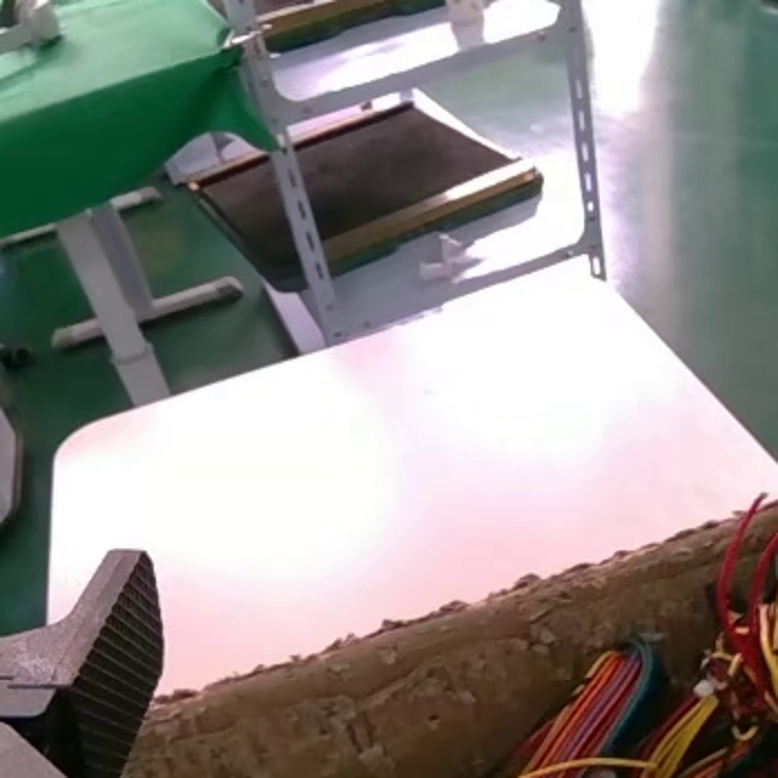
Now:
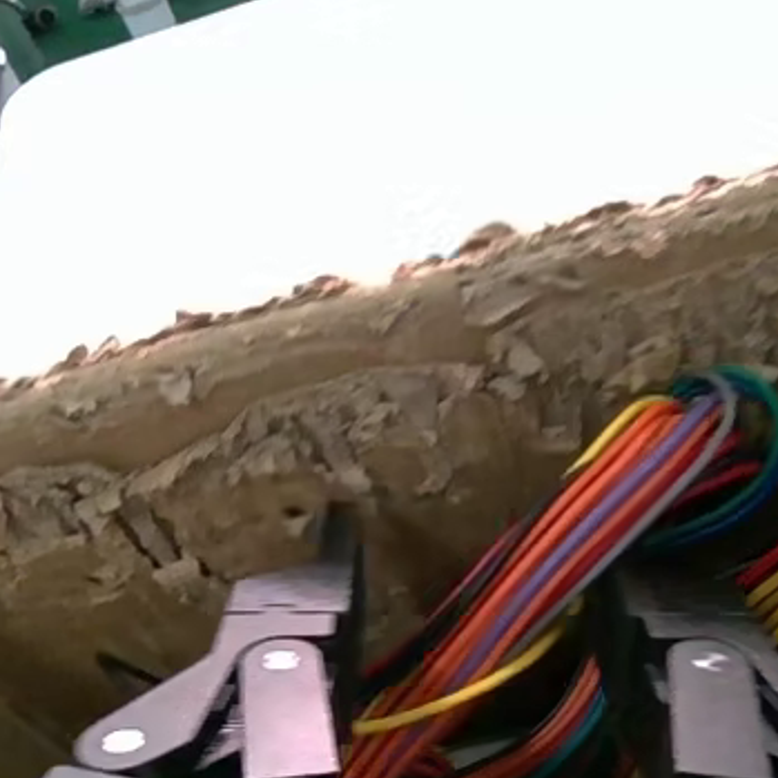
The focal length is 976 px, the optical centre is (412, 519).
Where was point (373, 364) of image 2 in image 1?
[478, 640]
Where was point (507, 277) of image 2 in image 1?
[538, 599]
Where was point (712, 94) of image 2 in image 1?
[606, 438]
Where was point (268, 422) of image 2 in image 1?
[428, 671]
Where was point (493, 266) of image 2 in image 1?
[531, 594]
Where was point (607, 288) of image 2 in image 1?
[582, 602]
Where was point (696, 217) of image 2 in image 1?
[618, 569]
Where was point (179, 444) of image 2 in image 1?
[383, 684]
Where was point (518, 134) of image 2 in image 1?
[470, 470]
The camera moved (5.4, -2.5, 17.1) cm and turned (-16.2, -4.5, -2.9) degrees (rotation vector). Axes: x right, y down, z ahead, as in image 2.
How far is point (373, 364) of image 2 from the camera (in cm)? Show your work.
Same point in image 1: (478, 640)
Lens distortion: small
With the camera's turn undone = (478, 640) rotated by (16.2, 4.5, 2.9) degrees = (557, 367)
Shift in x = 557 - 373 = 184 px
Pixels from centre = 557 - 412 = 145 px
Depth = (focal length * move right - pixels from centre * move ahead) / shift = (976 * 5.4 - 145 * 17.1) / 184 = (5270.4 - 2479.5) / 184 = 2790.9 / 184 = 15.2 cm
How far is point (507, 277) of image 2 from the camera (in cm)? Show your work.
Same point in image 1: (538, 599)
Lens distortion: small
With the camera's turn undone = (538, 599) rotated by (16.2, 4.5, 2.9) degrees = (623, 328)
Shift in x = 623 - 507 = 116 px
Pixels from centre = 623 - 412 = 211 px
Depth = (focal length * move right - pixels from centre * move ahead) / shift = (976 * 5.4 - 211 * 17.1) / 116 = (5270.4 - 3608.1) / 116 = 1662.3 / 116 = 14.3 cm
